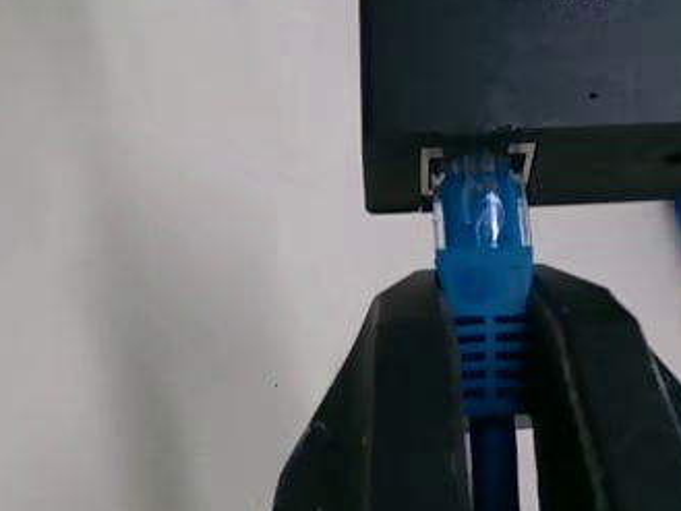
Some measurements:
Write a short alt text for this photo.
A black gripper holds a blue network cable's plug at a port on a black box.

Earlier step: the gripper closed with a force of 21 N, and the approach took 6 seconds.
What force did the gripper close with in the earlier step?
The gripper closed with a force of 21 N.

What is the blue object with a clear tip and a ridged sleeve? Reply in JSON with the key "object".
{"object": "network cable plug"}

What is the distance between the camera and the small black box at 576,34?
3.8 inches

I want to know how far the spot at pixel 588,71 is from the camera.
3.7 inches

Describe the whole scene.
Two dark gripper fingers reach up from the bottom of the view, holding a blue cable by its plug. The clear tip of the plug is at an opening in the edge of a black box at the upper right. Behind them is a plain, pale surface with soft shadows.

